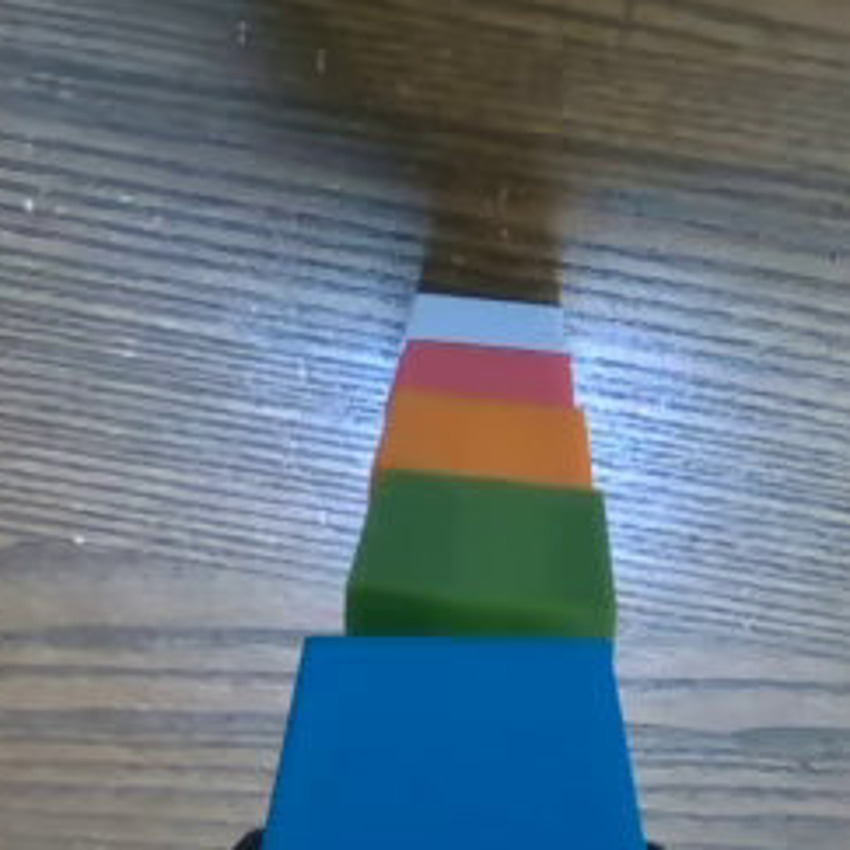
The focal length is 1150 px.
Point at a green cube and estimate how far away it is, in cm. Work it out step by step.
Pixel: (487, 561)
Edge pixels: (358, 554), (610, 554)
Span in pixels = 610 - 358 = 252 px
Actual span ≈ 2.6 cm
Depth = focal length · actual span / span in pixels = 1150 · 2.6 / 252 = 11.9 cm
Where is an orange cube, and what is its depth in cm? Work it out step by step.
Pixel: (456, 435)
Edge pixels: (385, 428), (587, 446)
Span in pixels = √((587 - 385)² + (446 - 428)²) = 203 px
Actual span ≈ 2.5 cm
Depth = focal length · actual span / span in pixels = 1150 · 2.5 / 203 = 14.2 cm
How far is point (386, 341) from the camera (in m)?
0.20
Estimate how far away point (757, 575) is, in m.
0.22
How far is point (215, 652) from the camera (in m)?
0.24
